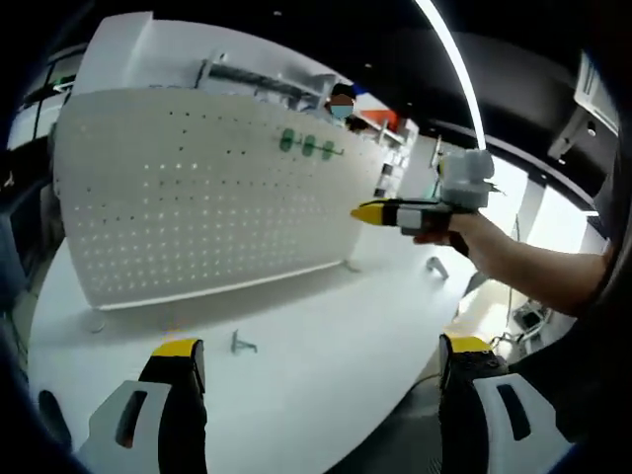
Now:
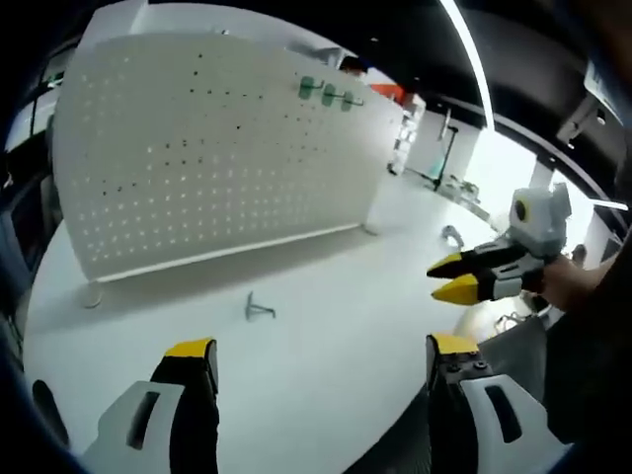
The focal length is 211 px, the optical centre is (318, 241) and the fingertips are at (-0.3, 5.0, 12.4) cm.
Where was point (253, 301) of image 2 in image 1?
[238, 338]
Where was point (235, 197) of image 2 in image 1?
[224, 232]
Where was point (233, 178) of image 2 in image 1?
[222, 218]
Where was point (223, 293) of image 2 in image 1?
[212, 329]
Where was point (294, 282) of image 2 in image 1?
[277, 321]
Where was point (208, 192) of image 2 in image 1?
[199, 227]
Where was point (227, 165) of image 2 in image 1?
[216, 206]
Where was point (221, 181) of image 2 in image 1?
[211, 219]
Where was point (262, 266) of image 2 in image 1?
[249, 304]
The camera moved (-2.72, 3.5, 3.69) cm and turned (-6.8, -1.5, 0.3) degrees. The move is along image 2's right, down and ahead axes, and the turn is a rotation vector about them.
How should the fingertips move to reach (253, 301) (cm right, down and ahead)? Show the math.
In image 1: (238, 338)
Lens distortion: too large to triangulate
Depth ≈ 29.6 cm
Right of the camera ≈ -9.8 cm
Down from the camera ≈ 9.1 cm
Offset = (right, down, depth) - fingertips = (-9.8, 9.1, 29.6) - (-0.3, 5.0, 12.4) = (-9.5, 4.1, 17.2) cm
Between the fingers? no
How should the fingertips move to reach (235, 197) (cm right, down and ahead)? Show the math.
In image 1: (224, 232)
Lens distortion: too large to triangulate
Depth ≈ 32.3 cm
Right of the camera ≈ -13.7 cm
Down from the camera ≈ -7.3 cm
Offset = (right, down, depth) - fingertips = (-13.7, -7.3, 32.3) - (-0.3, 5.0, 12.4) = (-13.4, -12.3, 19.9) cm
Between the fingers? no
